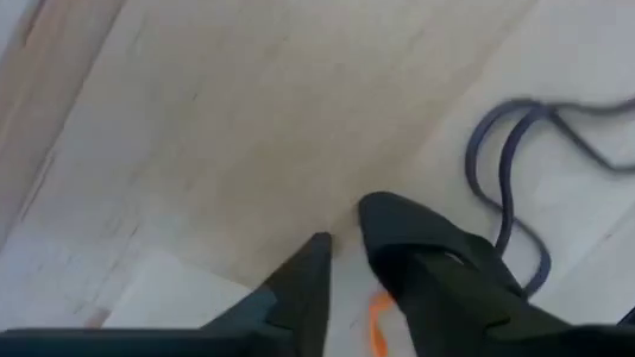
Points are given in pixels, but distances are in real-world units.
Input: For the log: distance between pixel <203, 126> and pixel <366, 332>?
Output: 8.4 cm
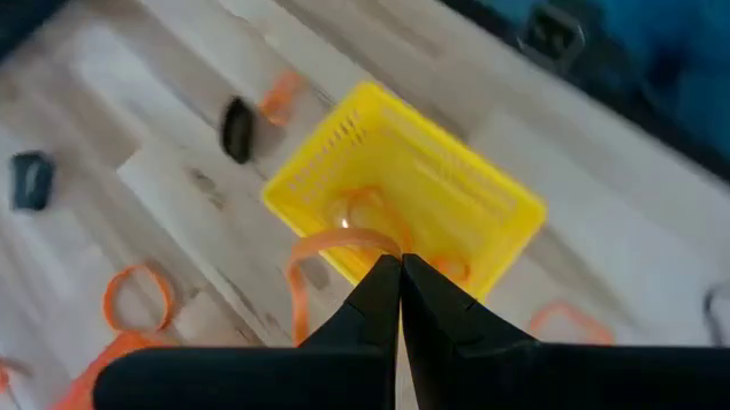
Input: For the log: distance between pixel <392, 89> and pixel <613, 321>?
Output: 24.2 cm
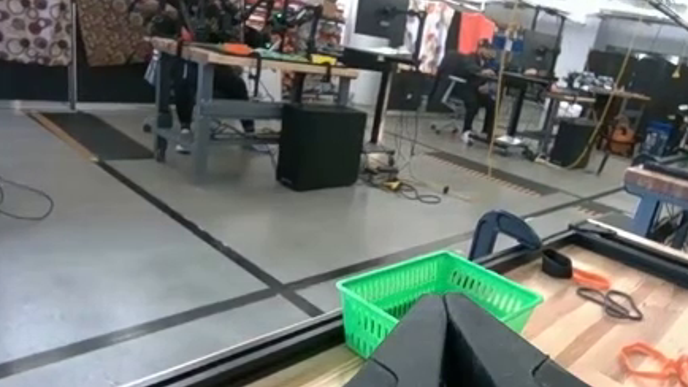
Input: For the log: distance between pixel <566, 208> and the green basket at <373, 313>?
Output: 422.8 cm
